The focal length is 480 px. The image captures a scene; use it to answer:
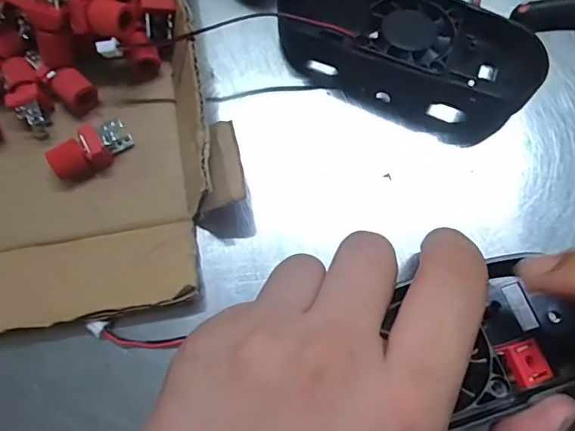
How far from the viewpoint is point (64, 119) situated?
0.709 ft

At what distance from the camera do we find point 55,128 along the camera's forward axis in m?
0.214

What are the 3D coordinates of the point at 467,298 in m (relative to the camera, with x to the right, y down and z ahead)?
(0.052, 0.024, 0.137)

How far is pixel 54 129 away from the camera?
21.4 cm

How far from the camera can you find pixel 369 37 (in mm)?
204

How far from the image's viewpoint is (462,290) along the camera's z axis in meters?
0.138

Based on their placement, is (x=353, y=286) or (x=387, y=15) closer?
(x=353, y=286)

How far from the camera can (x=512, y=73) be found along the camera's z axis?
20.8cm

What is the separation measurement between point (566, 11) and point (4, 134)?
0.845 feet

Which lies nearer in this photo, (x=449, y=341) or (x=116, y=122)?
(x=449, y=341)

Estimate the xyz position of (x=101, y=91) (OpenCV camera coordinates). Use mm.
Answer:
(-83, -56, 214)

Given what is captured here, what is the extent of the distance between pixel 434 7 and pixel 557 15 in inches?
2.31

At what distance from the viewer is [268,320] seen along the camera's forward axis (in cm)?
13.9

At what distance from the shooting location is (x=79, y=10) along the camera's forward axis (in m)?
0.192

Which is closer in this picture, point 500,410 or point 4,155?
point 500,410

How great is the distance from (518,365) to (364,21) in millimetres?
148

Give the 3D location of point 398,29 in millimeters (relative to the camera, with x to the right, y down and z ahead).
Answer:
(48, -80, 206)

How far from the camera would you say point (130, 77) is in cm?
21.6

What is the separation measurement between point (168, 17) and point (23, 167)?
91mm
